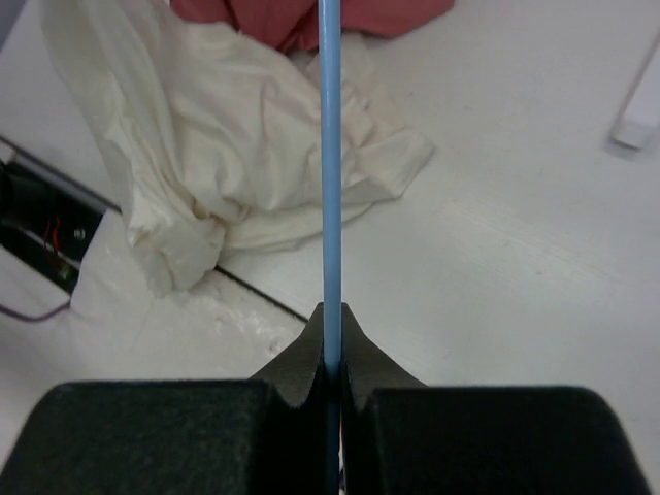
<question>Guess how far the spot at x=15, y=359 is from the lens. Measure in centimeters. Format: JSON</question>
<answer>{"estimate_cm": 53.3}</answer>
<question>Guess how far the spot at x=514, y=142 is from the lens. Measure in centimeters. Format: JSON</question>
<answer>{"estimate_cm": 40.3}</answer>
<question>Guess how far the spot at x=48, y=359 is from the lens. Measure in centimeters. Format: JSON</question>
<answer>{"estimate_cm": 51.9}</answer>
<question>Guess how far the spot at x=139, y=55 is from the lens. Measure in centimeters. Format: JSON</question>
<answer>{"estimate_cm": 33.1}</answer>
